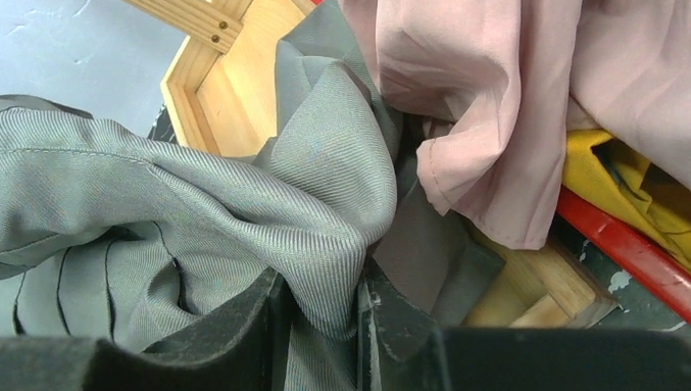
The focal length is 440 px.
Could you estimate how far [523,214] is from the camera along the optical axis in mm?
180

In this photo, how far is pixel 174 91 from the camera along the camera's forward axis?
61.0cm

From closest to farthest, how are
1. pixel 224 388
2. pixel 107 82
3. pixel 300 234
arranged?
1. pixel 224 388
2. pixel 300 234
3. pixel 107 82

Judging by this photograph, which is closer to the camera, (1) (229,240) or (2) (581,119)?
(1) (229,240)

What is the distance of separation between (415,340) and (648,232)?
0.475 feet

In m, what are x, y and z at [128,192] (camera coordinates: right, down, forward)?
(-0.066, -0.001, 0.135)

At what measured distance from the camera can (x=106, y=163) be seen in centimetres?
13.2

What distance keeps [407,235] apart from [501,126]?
2.67 inches

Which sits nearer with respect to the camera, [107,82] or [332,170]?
[332,170]

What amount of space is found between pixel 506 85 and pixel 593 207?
0.264 feet

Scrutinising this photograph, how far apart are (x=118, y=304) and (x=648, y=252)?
0.672 feet

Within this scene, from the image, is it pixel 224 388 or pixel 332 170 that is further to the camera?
pixel 332 170

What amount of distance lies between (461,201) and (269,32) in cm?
44.4

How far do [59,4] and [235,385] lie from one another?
76.8 cm

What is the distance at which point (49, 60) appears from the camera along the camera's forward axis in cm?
67.5

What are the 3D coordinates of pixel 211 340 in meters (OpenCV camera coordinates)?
(-0.023, 0.025, 0.076)

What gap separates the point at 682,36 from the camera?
0.138 metres

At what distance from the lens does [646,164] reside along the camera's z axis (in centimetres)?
17.4

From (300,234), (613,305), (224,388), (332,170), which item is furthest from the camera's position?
(613,305)

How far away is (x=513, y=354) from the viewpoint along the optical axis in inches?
1.27

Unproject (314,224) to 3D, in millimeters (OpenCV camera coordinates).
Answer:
(-8, 8, 121)

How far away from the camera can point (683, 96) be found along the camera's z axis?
13.4cm

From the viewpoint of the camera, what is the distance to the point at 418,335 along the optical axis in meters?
0.079
